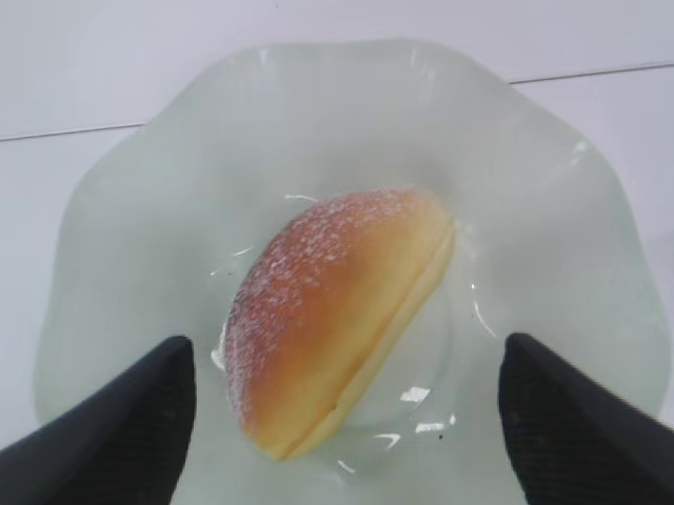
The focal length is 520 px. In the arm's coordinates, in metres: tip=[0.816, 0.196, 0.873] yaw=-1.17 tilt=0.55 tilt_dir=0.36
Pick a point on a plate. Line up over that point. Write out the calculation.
Plate: at (281, 128)
Going straight down, the gripper lands at: (341, 360)
Error right in the image: about -0.024 m
Error up in the image: about 0.087 m
Image right, in the arm's axes = (cos(yaw), sin(yaw)) = (cos(-1.17), sin(-1.17)) = (0.390, -0.921)
Image up, in the arm's axes = (-sin(yaw), cos(yaw)) = (0.921, 0.390)
Move = error right * image right + error up * image up = -0.024 * (0.390, -0.921) + 0.087 * (0.921, 0.390) = (0.071, 0.056) m
Goal = tip + move = (0.816, 0.196) + (0.071, 0.056) = (0.887, 0.252) m
Length of the move = sqrt(0.071^2 + 0.056^2) = 0.090 m
Lined up before moving (within 0.02 m)? 0.090 >= 0.02, so no
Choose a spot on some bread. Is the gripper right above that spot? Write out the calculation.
Bread: at (326, 302)
Going straight down, the gripper lands at: (341, 360)
Error right in the image: about -0.005 m
Error up in the image: about 0.018 m
Image right, in the arm's axes = (cos(yaw), sin(yaw)) = (cos(-1.17), sin(-1.17)) = (0.390, -0.921)
Image up, in the arm's axes = (-sin(yaw), cos(yaw)) = (0.921, 0.390)
Move = error right * image right + error up * image up = -0.005 * (0.390, -0.921) + 0.018 * (0.921, 0.390) = (0.015, 0.012) m
Goal = tip + move = (0.816, 0.196) + (0.015, 0.012) = (0.831, 0.208) m
Length of the move = sqrt(0.015^2 + 0.012^2) = 0.019 m
Lined up (within 0.02 m)? 0.019 < 0.02, so yes
